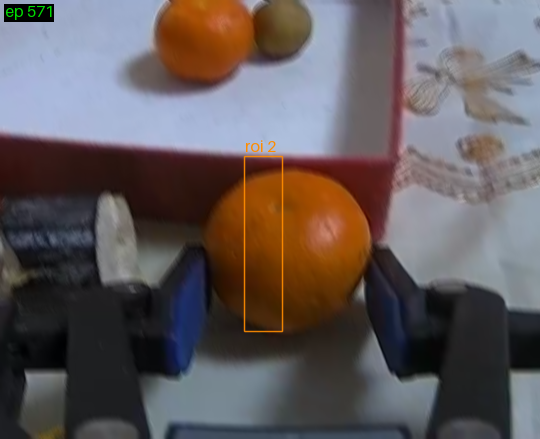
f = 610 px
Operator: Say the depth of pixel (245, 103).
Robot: 25.4 cm.
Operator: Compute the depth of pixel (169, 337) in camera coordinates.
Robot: 9.9 cm.
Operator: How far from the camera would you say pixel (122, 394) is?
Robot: 7.1 cm.
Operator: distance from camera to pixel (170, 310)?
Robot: 10.5 cm.
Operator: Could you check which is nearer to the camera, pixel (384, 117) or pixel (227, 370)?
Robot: Pixel (227, 370).
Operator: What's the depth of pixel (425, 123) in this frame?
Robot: 24.3 cm.
